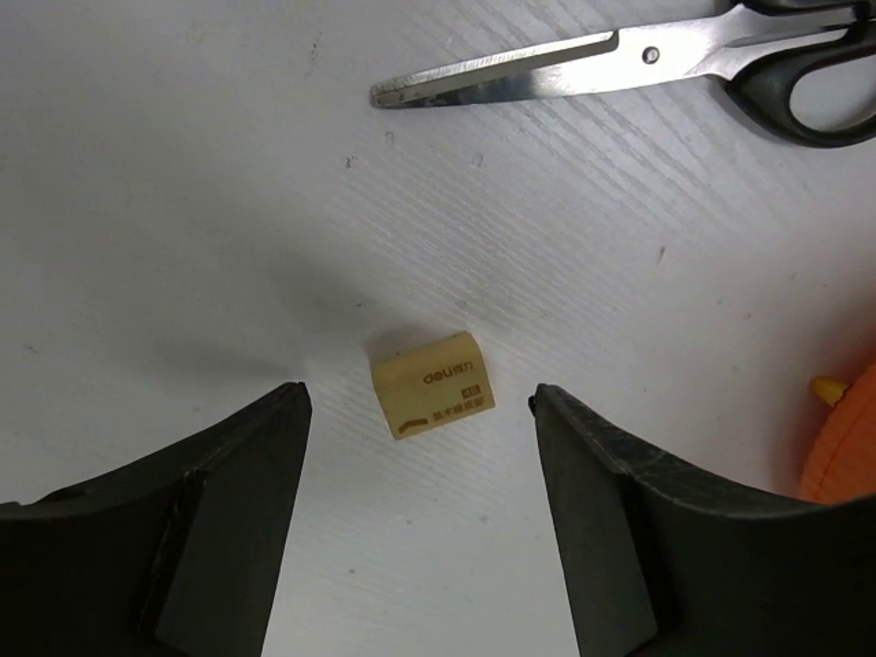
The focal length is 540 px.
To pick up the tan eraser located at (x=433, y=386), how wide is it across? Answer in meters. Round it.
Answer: The width across the tan eraser located at (x=433, y=386) works out to 0.03 meters.
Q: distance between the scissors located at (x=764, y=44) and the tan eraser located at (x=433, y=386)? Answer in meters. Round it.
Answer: Taking depth into account, the scissors located at (x=764, y=44) and the tan eraser located at (x=433, y=386) are 0.13 meters apart.
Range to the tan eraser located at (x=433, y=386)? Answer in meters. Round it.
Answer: Measured from the camera, the tan eraser located at (x=433, y=386) is 0.15 meters away.
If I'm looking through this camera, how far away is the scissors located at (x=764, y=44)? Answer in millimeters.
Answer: The scissors located at (x=764, y=44) appears at a camera distance of 141 millimeters.
